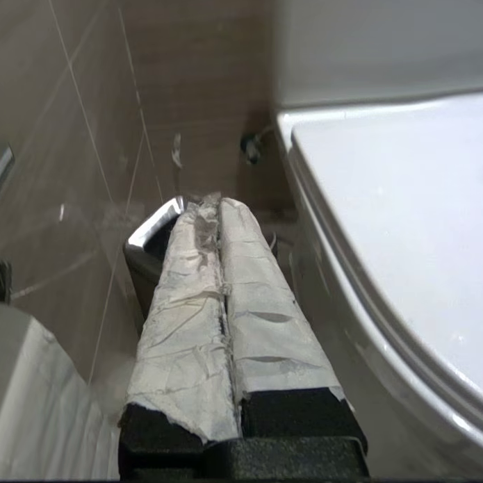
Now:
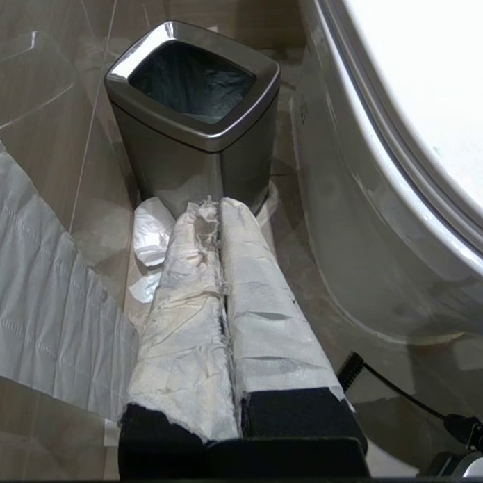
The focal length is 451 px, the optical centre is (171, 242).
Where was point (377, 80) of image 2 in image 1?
[355, 260]
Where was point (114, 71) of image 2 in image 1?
[131, 239]
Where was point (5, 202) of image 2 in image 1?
[53, 384]
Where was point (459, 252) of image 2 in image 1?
[447, 414]
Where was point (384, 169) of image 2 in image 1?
[371, 335]
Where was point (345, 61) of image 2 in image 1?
[328, 240]
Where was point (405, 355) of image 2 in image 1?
out of view
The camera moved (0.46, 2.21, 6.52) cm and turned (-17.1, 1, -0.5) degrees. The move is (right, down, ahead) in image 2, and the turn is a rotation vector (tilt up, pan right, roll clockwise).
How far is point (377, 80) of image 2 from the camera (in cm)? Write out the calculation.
In image 1: (355, 260)
Lens distortion: small
With the camera's turn undone = (355, 260) rotated by (17.1, -1, 0.5) degrees = (352, 125)
Disparity in y = 125 - 80 = 45 px
Pixels from centre = 125 - 242 = -117 px
Depth = (focal length * move down - pixels from centre * move ahead) / disparity = (451 * 2.21 - (-117) * 6.52) / 45 = (996.71 - (-762.84)) / 45 = 1759.55 / 45 = 39.1 cm
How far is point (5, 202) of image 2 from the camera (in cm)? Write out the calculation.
In image 1: (53, 384)
Lens distortion: small
With the camera's turn undone = (53, 384) rotated by (17.1, -1, 0.5) degrees = (50, 244)
Disparity in x = 50 - 5 = 45 px
Pixels from centre = 50 - 171 = -121 px
Depth = (focal length * move right - pixels from centre * move ahead) / disparity = (451 * 0.46 - (-121) * 6.52) / 45 = (207.46 - (-788.92)) / 45 = 996.38 / 45 = 22.1 cm
